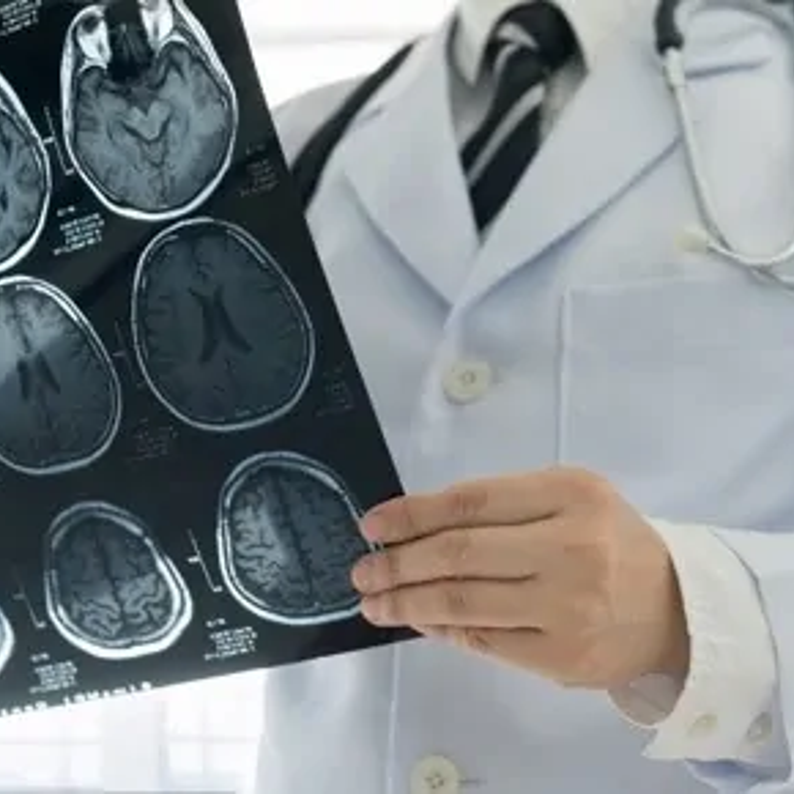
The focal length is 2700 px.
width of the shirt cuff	0.1 meters
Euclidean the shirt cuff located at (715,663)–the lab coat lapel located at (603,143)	0.3 meters
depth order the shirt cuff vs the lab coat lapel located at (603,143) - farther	The lab coat lapel
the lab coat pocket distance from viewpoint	1.3 meters
